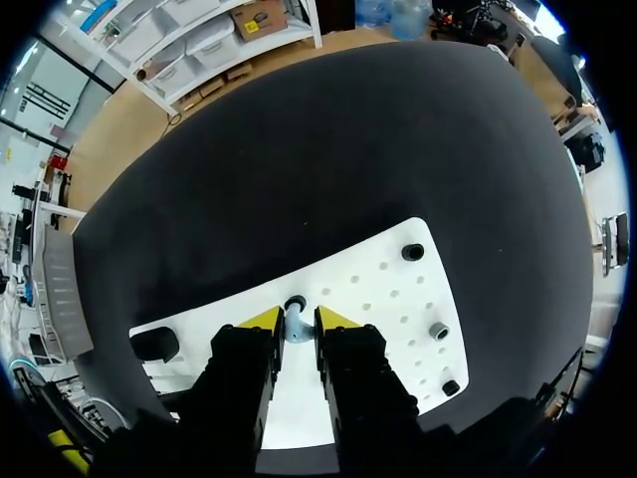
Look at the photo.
- Can you tell me which is farther away, the small pale blue earbud located at <297, 329> or the spot at pixel <355, 269>?
A. the spot at pixel <355, 269>
B. the small pale blue earbud located at <297, 329>
- A.
- How far are the small pale blue earbud located at <297, 329> and the spot at pixel <422, 174> from each other?
A. 13 centimeters
B. 8 centimeters
C. 23 centimeters
- A.
- What's the depth to the spot at pixel <293, 352>?
A. 13 centimeters
B. 7 centimeters
- A.
- How far from the camera would you say the spot at pixel <147, 326> is?
A. 5 centimeters
B. 15 centimeters
C. 8 centimeters
- B.
